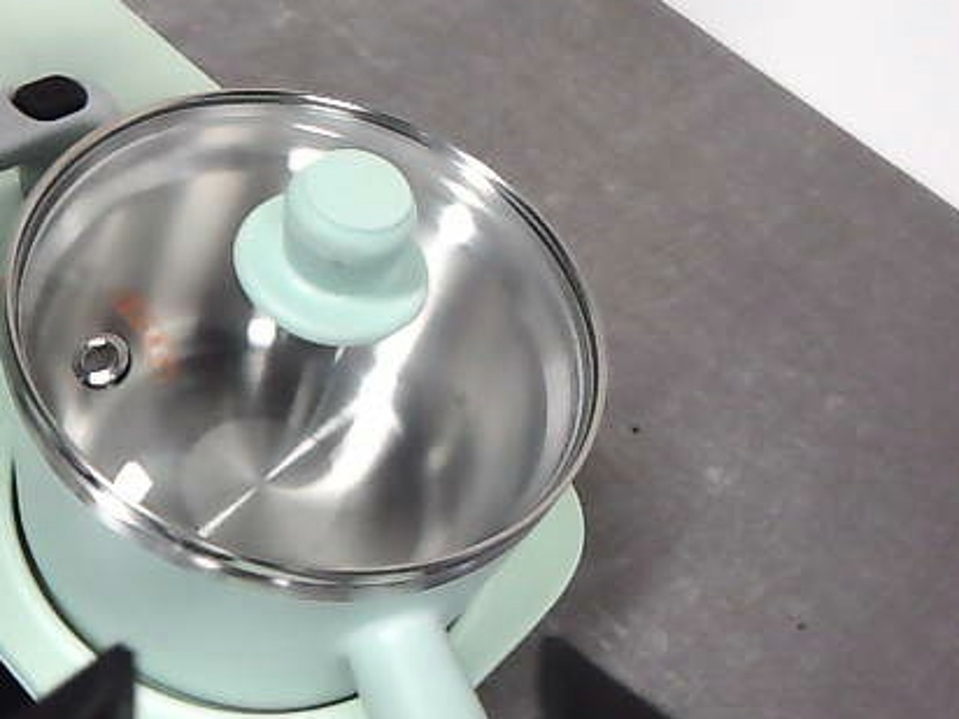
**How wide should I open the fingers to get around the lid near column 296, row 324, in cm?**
16

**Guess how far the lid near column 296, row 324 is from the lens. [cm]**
25

